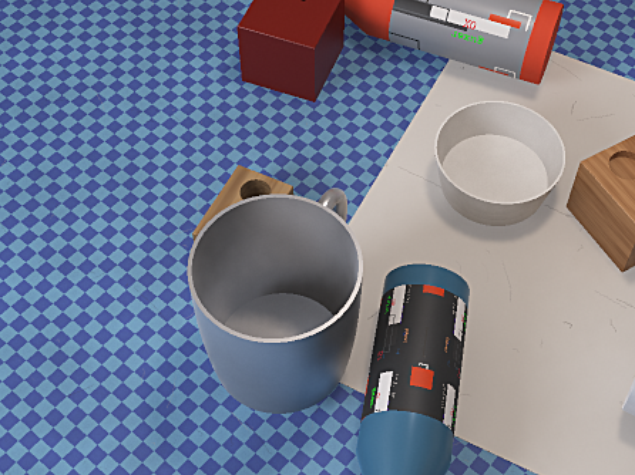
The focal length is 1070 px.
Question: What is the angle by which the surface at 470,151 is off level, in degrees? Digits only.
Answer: 0

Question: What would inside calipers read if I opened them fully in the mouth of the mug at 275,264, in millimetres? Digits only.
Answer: 94

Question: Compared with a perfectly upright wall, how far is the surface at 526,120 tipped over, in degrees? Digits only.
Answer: 11

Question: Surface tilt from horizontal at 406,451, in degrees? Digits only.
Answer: 24

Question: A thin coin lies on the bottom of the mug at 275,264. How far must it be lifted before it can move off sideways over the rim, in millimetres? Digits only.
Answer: 101

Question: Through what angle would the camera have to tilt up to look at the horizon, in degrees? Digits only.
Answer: 57

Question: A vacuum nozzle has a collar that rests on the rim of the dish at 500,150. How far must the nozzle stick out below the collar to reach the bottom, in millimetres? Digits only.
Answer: 30

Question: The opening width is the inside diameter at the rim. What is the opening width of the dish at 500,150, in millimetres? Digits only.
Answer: 88

